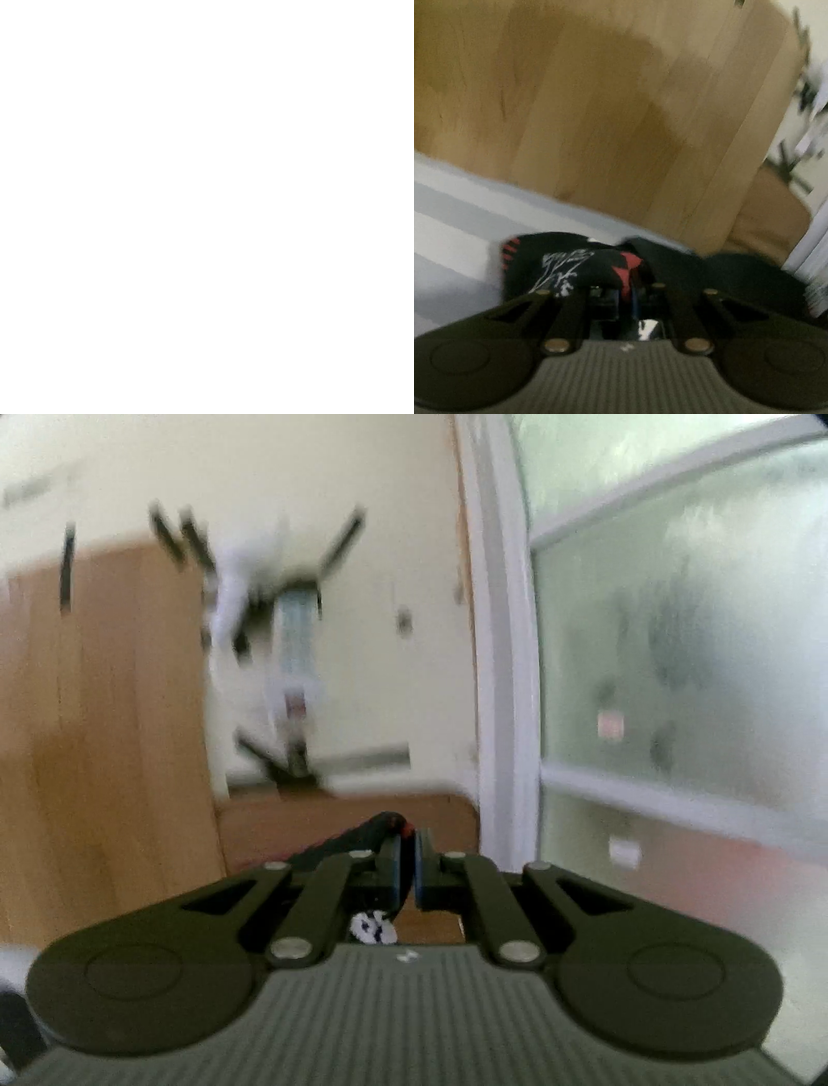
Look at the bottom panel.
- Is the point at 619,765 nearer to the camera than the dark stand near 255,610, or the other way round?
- That would be the point at 619,765.
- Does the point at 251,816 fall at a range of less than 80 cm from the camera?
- yes
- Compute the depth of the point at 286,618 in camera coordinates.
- Estimated at 37.8 cm.
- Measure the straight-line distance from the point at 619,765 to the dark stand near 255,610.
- It's about 41.9 cm.
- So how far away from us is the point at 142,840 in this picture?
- Roughly 37.1 cm from the viewpoint.
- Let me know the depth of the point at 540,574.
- It's about 41.0 cm away.
